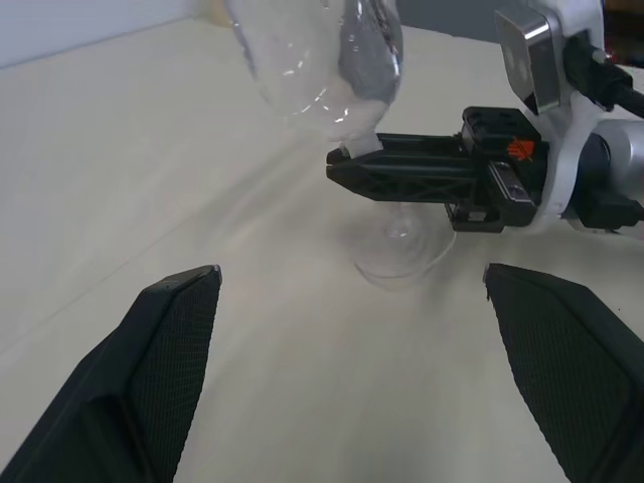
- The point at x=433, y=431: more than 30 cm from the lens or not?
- no
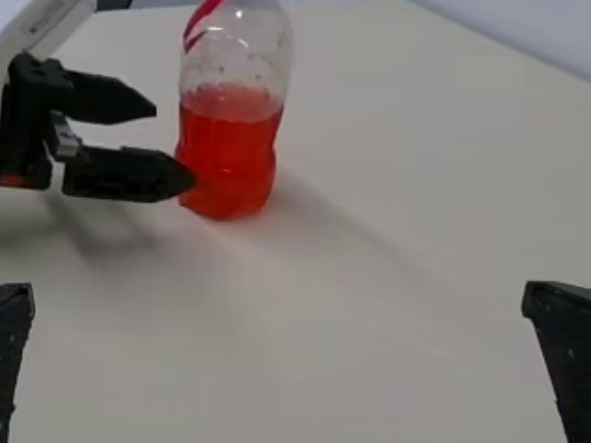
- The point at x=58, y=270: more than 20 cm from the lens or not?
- yes
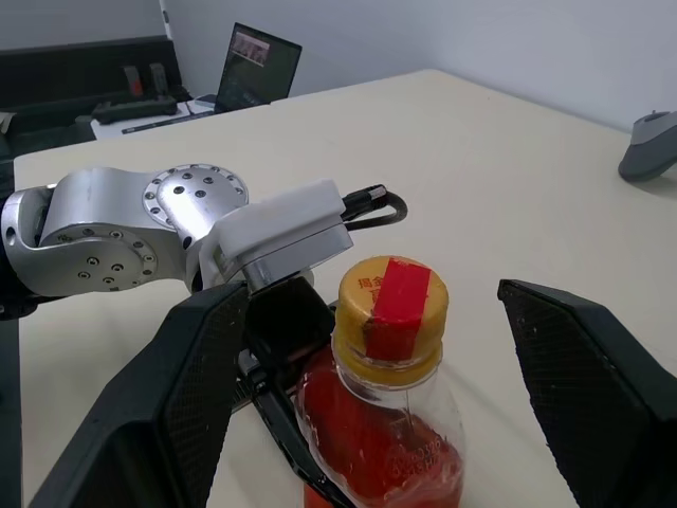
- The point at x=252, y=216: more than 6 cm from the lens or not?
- yes
